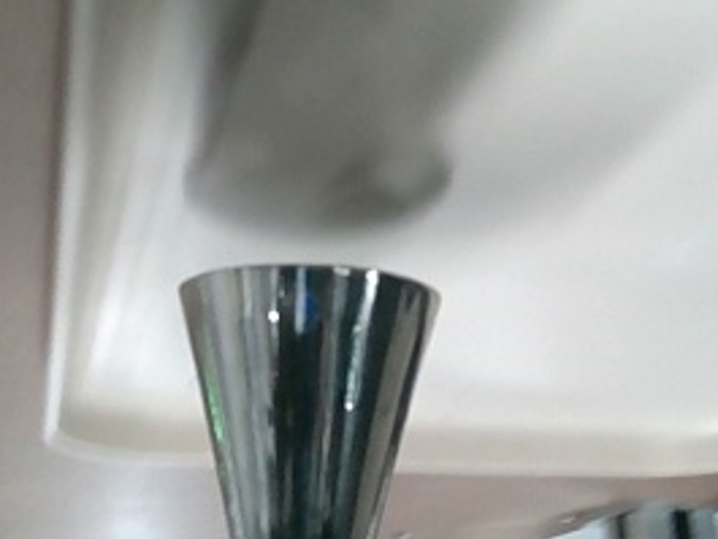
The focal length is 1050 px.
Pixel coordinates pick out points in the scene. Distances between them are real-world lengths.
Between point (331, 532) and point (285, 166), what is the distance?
54 mm

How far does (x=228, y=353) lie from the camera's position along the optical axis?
14.4cm

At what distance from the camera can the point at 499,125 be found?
147 millimetres

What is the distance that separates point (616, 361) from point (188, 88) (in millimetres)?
161

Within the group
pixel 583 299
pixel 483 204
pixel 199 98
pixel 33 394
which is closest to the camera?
pixel 199 98

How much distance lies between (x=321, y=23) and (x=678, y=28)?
0.139 feet

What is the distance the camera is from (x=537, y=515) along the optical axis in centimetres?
53.6

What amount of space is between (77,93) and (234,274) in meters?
0.03

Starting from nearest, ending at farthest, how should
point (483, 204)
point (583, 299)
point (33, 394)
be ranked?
1. point (483, 204)
2. point (583, 299)
3. point (33, 394)

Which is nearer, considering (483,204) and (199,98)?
(199,98)

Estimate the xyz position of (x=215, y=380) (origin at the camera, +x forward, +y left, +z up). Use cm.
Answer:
(14.7, 2.0, -1.6)

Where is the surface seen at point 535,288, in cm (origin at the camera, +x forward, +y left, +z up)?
(21.1, -3.5, -0.4)

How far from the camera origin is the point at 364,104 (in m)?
0.14

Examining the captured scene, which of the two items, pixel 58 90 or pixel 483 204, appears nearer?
pixel 58 90

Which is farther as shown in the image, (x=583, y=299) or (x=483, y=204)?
(x=583, y=299)

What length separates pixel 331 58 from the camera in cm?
13.0

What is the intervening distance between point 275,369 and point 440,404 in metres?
0.17

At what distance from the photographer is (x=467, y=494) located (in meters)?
0.46

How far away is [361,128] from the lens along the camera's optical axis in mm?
147

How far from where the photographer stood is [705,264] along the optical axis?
20.0 centimetres

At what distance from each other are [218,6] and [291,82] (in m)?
0.02

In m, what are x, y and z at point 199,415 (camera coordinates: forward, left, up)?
(0.302, 0.046, -0.042)

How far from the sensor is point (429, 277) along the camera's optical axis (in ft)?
0.67
